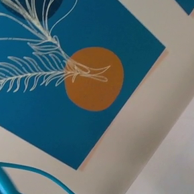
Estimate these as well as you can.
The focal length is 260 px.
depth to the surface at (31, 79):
63 cm
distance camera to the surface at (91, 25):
65 cm
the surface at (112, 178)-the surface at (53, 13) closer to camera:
the surface at (53, 13)
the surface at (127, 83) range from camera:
70 cm
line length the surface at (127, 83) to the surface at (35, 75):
23 cm
